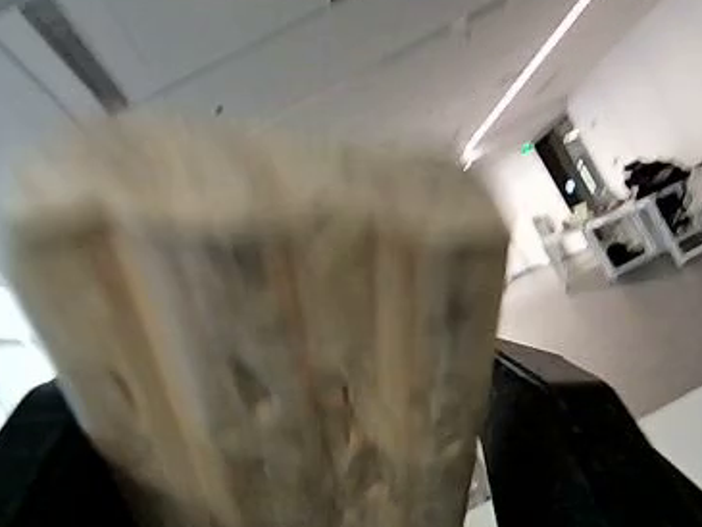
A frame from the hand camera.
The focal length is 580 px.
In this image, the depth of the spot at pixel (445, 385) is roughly 6.4 cm.
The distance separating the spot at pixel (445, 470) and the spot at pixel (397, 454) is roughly 0.7 cm.
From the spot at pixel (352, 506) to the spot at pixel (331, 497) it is 0.3 cm.
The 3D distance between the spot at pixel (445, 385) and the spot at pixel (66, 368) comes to 4.0 cm.
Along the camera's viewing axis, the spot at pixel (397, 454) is 6.6 cm out.
